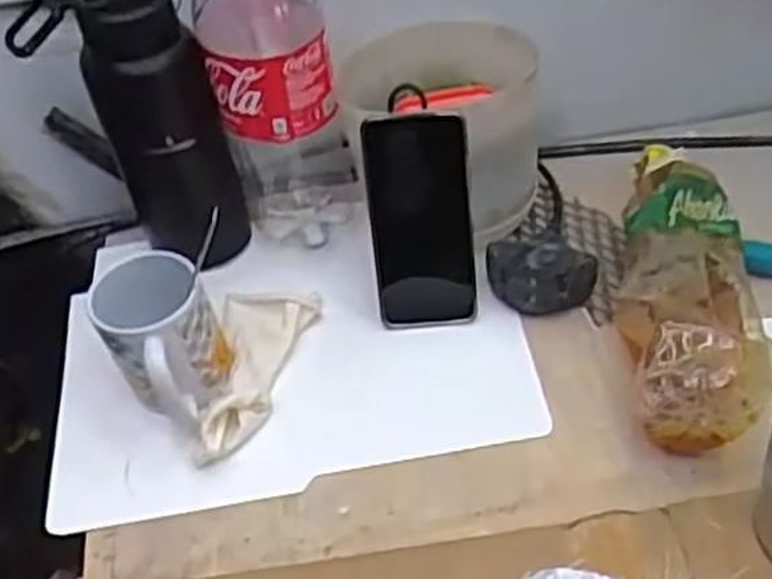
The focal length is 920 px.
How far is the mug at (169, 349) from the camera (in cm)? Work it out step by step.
Edges: (119, 261), (207, 406)
Actual span ~ 12.7 cm
Span in the image = sqrt((207 - 119)**2 + (406 - 261)**2) = 170 px
Distance from the camera = focal length * actual span / span in the image = 920 * 12.7 / 170 = 68.7 cm
